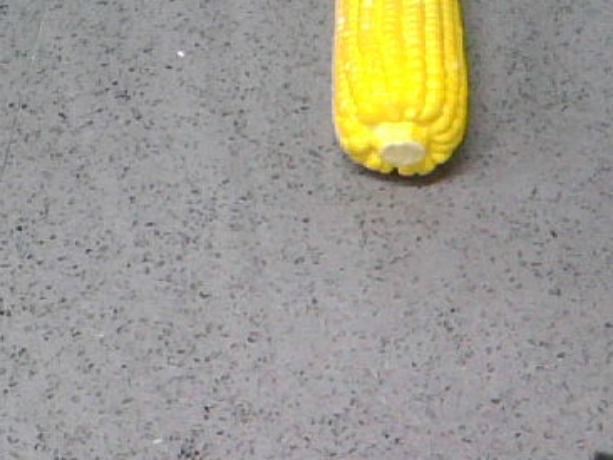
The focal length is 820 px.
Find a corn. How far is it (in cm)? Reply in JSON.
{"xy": [399, 29], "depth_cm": 30.7}
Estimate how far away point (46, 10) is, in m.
0.374
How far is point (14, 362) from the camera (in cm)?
28.8
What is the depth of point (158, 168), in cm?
33.1
